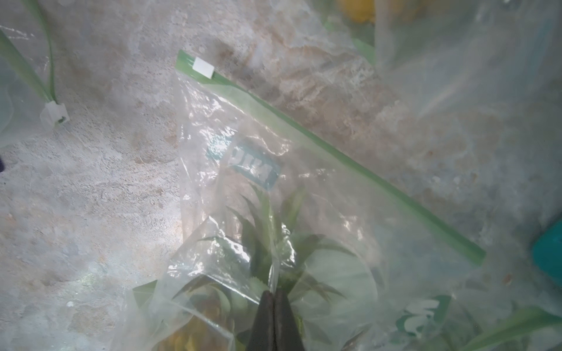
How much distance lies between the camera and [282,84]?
0.554 ft

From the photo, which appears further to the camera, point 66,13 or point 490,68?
point 66,13

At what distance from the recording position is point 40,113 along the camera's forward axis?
0.201 m

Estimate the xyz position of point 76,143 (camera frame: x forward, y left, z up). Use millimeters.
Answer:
(201, 200, 41)

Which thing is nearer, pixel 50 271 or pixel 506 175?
pixel 506 175

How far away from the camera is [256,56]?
0.552 ft

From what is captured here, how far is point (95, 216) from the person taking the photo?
210 millimetres

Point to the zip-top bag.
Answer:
[303, 170]

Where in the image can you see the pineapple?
[267,234]

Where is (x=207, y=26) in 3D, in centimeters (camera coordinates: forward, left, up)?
(17.0, 5.6, 12.9)

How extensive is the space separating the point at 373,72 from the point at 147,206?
0.776 feet

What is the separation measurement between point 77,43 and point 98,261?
0.207 meters

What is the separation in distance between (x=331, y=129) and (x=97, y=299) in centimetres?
30.5

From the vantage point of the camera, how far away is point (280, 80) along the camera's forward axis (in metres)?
0.169

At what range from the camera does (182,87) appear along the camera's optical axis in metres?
0.180

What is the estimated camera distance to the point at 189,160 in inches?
7.42

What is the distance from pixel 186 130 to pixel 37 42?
169mm

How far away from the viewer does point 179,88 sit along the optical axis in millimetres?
180

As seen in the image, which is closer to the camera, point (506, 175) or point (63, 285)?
point (506, 175)
